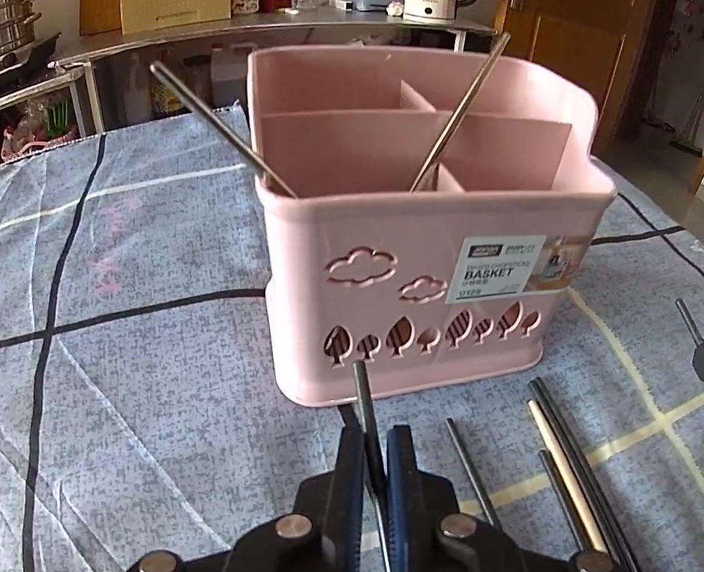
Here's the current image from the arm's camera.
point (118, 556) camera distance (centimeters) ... 14
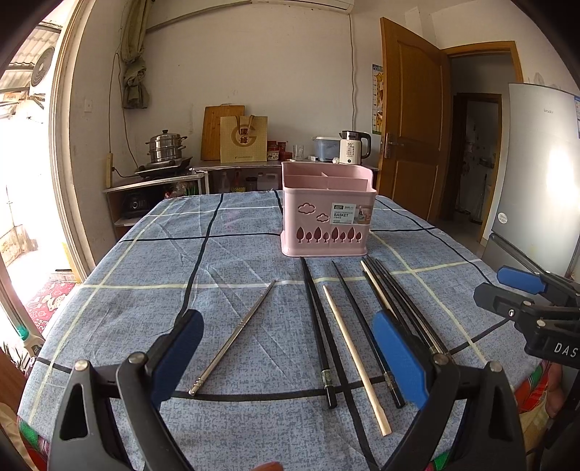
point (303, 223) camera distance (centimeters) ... 34
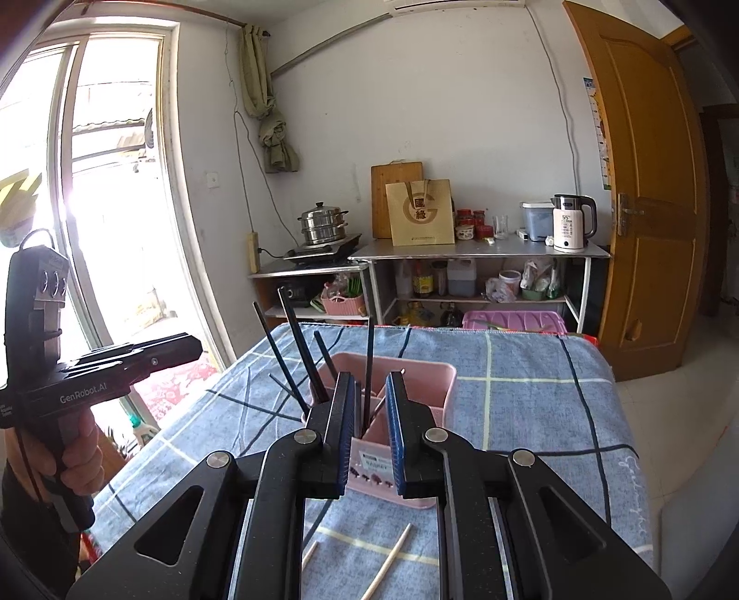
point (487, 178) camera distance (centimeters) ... 132
